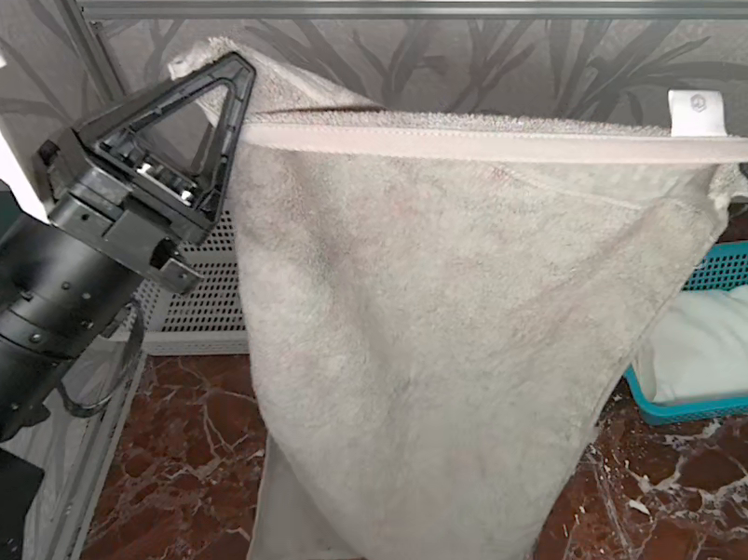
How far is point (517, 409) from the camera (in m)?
0.628
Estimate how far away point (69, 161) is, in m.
0.278
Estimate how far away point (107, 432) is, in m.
0.992
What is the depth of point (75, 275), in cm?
29.6
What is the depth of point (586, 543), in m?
0.866
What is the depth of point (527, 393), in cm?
61.7
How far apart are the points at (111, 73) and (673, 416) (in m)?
0.970
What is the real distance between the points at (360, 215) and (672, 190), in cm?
19.8
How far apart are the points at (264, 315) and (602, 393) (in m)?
0.288
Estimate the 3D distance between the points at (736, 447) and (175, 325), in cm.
85.5
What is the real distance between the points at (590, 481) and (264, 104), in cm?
73.6
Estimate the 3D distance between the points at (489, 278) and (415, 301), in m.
0.065
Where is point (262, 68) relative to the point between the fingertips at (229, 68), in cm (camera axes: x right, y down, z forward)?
1.5, -0.1, 0.3
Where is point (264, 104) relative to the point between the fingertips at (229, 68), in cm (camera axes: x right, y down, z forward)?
1.4, 1.5, 0.9
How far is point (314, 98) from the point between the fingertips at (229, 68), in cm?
4.3
